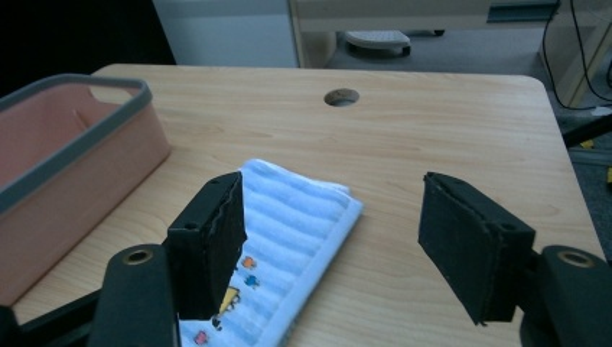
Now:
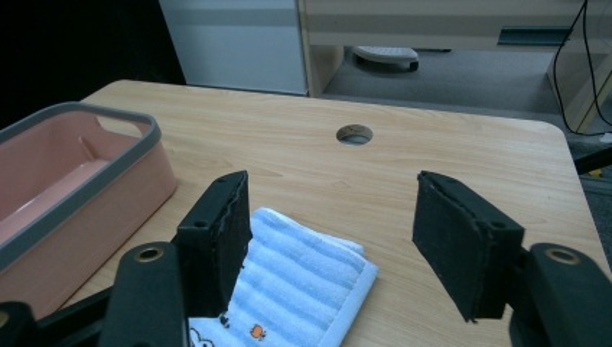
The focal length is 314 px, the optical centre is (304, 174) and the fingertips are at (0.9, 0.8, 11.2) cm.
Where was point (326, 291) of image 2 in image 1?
[313, 225]
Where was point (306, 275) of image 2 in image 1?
[295, 213]
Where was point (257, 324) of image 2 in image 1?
[248, 256]
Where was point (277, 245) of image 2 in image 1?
[267, 189]
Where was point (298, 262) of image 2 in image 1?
[286, 203]
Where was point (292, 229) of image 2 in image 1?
[280, 175]
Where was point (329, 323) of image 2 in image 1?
[316, 250]
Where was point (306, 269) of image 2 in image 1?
[294, 209]
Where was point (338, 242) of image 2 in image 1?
[325, 184]
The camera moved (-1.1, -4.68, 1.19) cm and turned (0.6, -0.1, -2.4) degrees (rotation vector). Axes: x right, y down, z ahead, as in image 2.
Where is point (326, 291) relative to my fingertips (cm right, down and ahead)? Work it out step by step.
Same point in image 1: (313, 225)
Lens distortion: small
Without the rotation = (313, 225) rotated by (-0.6, 0.1, 2.4) degrees = (311, 229)
Disparity in y = 229 - 291 = -62 px
Pixels from centre = 229 - 174 = 55 px
Depth = (focal length * move down - pixels from centre * move ahead) / disparity = (314 * (-4.68) - 55 * 1.19) / (-62) = (-1469.52 - 65.45) / (-62) = -1534.97 / (-62) = 24.8 cm
Right of the camera = (x - centre x) * depth / focal length = (326 - 304) * 24.8 / 314 = 1.7 cm
Down from the camera = (y - centre y) * depth / focal length = (291 - 174) * 24.8 / 314 = 9.2 cm
From the fingertips = (right, down, depth) - fingertips = (1.7, 9.2, 24.8) - (0.9, 0.8, 11.2) = (0.8, 8.4, 13.6) cm
Between the fingers? no
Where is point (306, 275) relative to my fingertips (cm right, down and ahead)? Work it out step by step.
Same point in image 1: (295, 213)
Lens distortion: small
Without the rotation = (295, 213) rotated by (-0.6, 0.1, 2.4) degrees = (294, 216)
Disparity in y = 216 - 275 = -59 px
Pixels from centre = 216 - 174 = 42 px
Depth = (focal length * move down - pixels from centre * move ahead) / disparity = (314 * (-4.68) - 42 * 1.19) / (-59) = (-1469.52 - 49.98) / (-59) = -1519.5 / (-59) = 25.8 cm
Right of the camera = (x - centre x) * depth / focal length = (306 - 304) * 25.8 / 314 = 0.2 cm
Down from the camera = (y - centre y) * depth / focal length = (275 - 174) * 25.8 / 314 = 8.3 cm
From the fingertips = (right, down, depth) - fingertips = (0.2, 8.3, 25.8) - (0.9, 0.8, 11.2) = (-0.7, 7.5, 14.6) cm
Between the fingers? no
